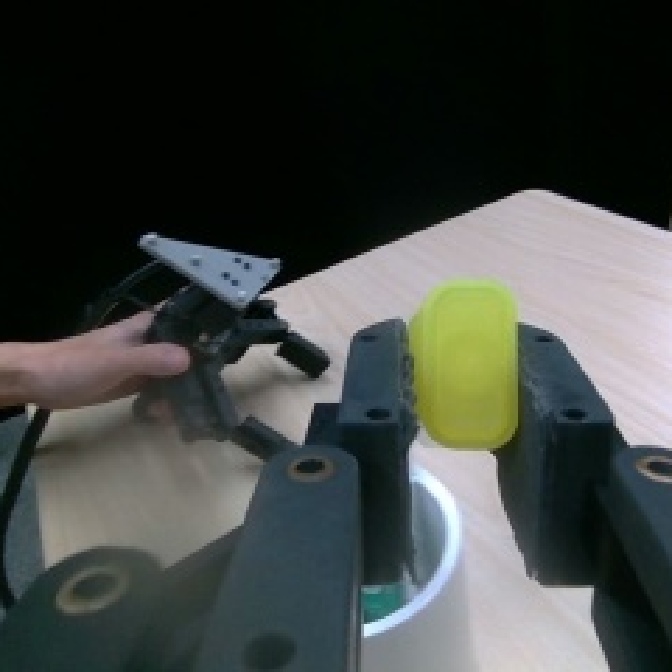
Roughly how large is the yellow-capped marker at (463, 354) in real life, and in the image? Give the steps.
Physical span ≈ 2.5 cm
Edge pixels: (463, 281), (463, 446)
Span in pixels = 446 − 281 = 165 px
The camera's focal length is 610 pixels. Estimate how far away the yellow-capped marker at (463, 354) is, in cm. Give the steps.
Depth = focal length × physical span / span in pixels = 610 × 2.5 / 165 = 9.2 cm
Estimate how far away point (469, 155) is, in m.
1.15
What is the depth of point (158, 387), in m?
0.44
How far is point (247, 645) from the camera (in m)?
0.05
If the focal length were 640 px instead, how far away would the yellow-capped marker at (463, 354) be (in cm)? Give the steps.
Depth = focal length × physical span / span in pixels = 640 × 2.5 / 165 = 9.7 cm
